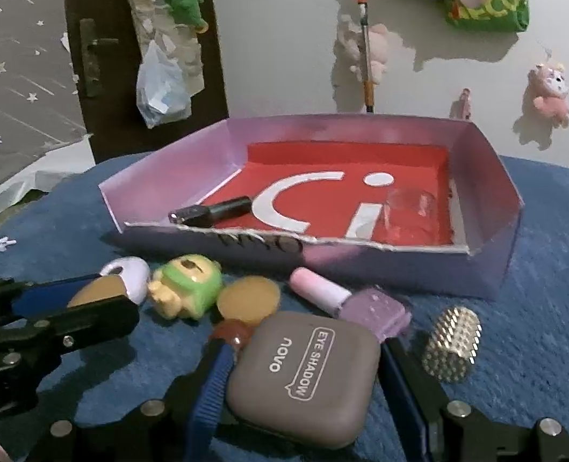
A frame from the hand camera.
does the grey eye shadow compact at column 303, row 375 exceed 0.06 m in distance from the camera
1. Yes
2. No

1

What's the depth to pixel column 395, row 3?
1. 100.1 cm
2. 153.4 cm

1

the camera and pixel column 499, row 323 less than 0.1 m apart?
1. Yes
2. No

2

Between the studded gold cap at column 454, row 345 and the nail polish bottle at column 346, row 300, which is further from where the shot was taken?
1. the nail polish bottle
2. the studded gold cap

1

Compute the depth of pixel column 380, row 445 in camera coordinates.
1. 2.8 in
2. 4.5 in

2

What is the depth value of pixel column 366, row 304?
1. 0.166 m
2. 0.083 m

1

